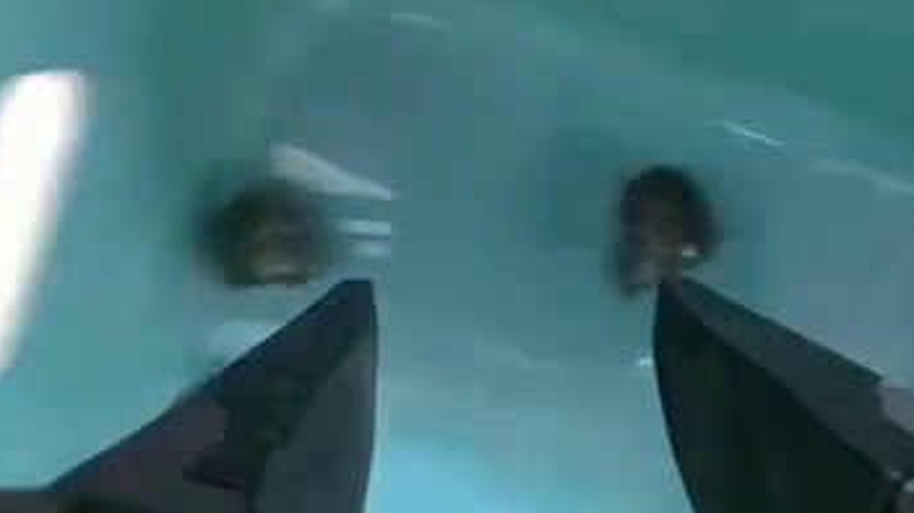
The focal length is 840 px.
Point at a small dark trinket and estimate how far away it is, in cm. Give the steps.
Location: (667, 222)
Edge pixels: (617, 245), (705, 201)
Span in pixels = √((705 - 617)² + (245 - 201)²) = 98 px
True span ≈ 1.8 cm
Distance = focal length × true span / span in pixels = 840 × 1.8 / 98 = 15.4 cm
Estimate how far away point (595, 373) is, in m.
0.162
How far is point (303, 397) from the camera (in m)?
0.071
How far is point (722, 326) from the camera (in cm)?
8.9
